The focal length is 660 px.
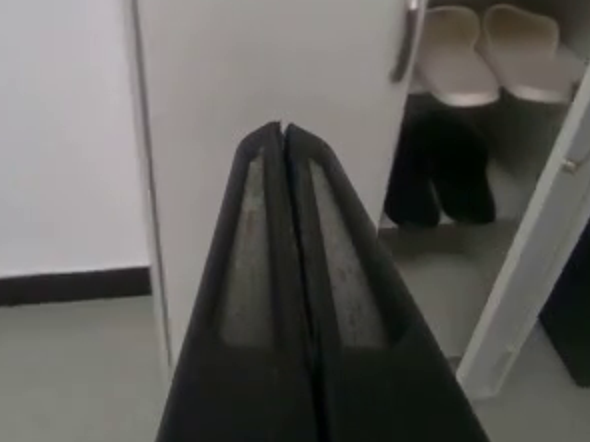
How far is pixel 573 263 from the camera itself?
1052mm

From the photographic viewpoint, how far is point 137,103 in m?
0.534

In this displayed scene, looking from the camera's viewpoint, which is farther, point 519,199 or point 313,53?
point 519,199

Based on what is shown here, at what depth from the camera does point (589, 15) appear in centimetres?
73.4

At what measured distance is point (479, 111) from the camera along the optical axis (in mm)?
995

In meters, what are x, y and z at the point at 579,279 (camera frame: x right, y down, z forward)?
(0.424, 0.085, 1.046)

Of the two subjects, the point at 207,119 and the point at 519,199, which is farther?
the point at 519,199

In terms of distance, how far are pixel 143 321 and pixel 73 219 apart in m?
0.221

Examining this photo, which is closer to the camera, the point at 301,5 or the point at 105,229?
the point at 301,5

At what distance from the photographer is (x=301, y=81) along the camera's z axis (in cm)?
57.0

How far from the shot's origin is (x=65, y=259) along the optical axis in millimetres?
1061

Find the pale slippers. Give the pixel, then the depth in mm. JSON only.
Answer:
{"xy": [503, 53], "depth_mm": 722}

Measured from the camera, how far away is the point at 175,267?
2.301 ft

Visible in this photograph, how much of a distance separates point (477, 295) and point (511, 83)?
0.445 metres

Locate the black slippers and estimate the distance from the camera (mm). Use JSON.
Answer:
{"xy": [443, 177], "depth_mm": 897}

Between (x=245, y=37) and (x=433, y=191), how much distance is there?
1.435 ft

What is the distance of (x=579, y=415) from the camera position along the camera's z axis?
3.614 ft

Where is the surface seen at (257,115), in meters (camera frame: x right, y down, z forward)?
(-0.035, -0.096, 0.585)

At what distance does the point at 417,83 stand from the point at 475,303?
447 millimetres
